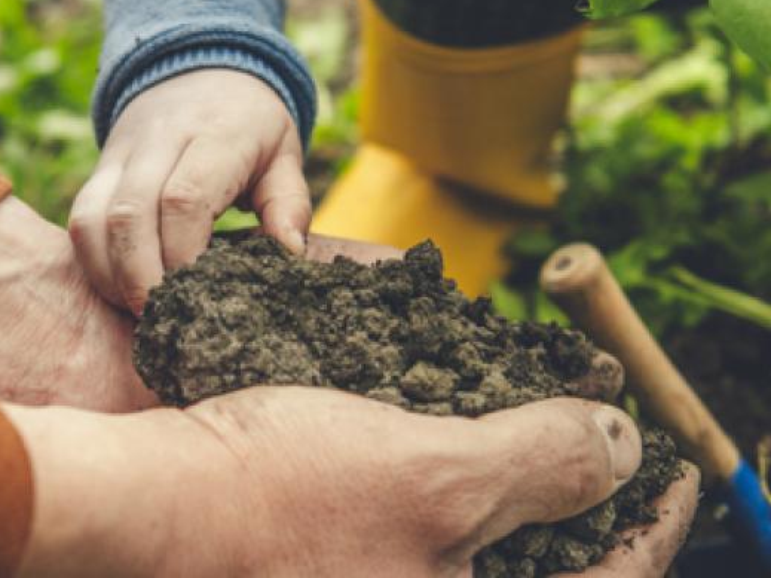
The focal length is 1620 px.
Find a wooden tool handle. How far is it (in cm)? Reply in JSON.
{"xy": [636, 355], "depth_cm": 59.3}
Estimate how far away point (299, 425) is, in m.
0.491
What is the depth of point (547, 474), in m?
0.504
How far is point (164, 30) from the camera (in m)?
0.622
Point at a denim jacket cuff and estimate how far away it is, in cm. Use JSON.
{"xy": [199, 58], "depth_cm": 62.1}
